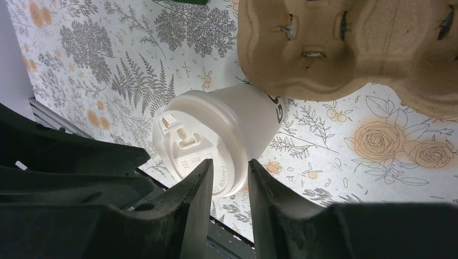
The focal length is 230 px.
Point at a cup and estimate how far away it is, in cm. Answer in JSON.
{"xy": [218, 125], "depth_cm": 15.3}
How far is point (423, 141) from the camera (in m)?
0.198
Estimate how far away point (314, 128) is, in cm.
24.5
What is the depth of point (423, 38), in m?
0.137
